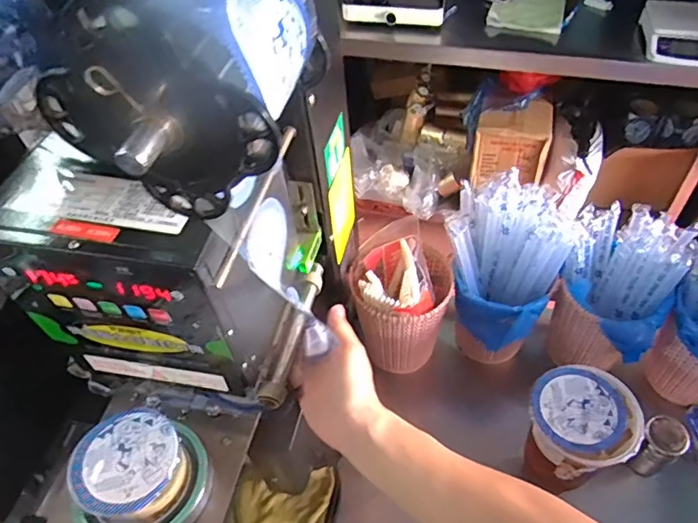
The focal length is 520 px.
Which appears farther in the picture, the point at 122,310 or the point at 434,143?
the point at 434,143

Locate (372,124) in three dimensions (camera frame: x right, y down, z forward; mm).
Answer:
(98, -526, 2074)

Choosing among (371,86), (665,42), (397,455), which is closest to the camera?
(397,455)

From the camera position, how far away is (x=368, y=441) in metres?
0.447

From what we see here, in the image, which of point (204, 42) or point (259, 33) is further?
point (259, 33)

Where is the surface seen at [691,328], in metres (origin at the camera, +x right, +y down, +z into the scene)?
(0.423, 0.083, 0.601)

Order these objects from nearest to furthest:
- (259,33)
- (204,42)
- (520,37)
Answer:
(204,42) → (259,33) → (520,37)

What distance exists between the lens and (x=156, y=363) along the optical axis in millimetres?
511

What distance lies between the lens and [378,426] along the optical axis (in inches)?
17.76

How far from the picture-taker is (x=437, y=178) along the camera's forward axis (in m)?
1.914

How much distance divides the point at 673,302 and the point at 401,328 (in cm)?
34.3

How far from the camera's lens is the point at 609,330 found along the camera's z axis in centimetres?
63.1

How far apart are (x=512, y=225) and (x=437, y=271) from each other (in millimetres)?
152

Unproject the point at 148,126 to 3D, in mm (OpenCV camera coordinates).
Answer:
(-104, -70, 295)

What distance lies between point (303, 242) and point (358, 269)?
0.127 metres

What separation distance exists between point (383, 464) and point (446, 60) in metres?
1.462

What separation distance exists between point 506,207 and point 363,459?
0.346 meters

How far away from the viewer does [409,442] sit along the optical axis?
440 millimetres

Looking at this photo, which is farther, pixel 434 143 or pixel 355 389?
pixel 434 143

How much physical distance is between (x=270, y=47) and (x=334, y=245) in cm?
34.2

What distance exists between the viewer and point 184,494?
513 mm

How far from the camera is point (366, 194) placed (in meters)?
1.926

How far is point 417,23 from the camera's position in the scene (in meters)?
1.539
